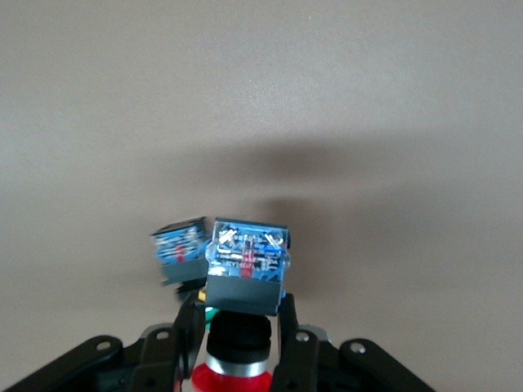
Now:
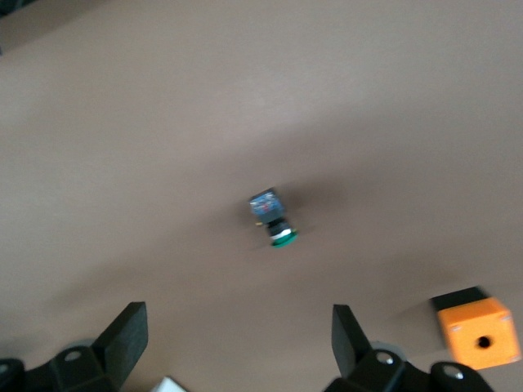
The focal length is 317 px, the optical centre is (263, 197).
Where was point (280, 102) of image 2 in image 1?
[250, 63]
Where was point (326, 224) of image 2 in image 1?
hidden
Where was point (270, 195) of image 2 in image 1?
[193, 233]
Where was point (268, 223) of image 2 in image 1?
[181, 282]
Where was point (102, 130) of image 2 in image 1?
out of view
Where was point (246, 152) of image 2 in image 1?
[170, 142]
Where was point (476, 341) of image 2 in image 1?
out of view
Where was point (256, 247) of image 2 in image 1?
[159, 311]
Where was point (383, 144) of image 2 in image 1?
[423, 186]
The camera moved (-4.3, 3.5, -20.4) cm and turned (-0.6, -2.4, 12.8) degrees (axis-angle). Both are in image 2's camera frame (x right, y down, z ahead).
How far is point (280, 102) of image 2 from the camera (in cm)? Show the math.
In image 1: (250, 63)
Lens distortion: small
With the camera's turn undone = (250, 63) rotated by (0.6, 2.4, -12.8) degrees = (233, 64)
Disparity in x = 233 - 280 = -47 px
Pixels from centre = 233 - 263 = -30 px
Depth = (focal length * move right - pixels from centre * move ahead) / disparity = (317 * (-4.3) - (-30) * (-20.4)) / (-47) = (-1363.1 - 612) / (-47) = -1975.1 / (-47) = 42.0 cm
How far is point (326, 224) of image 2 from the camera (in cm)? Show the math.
In image 1: hidden, so can't triangulate
Depth by eye ≈ 45.7 cm
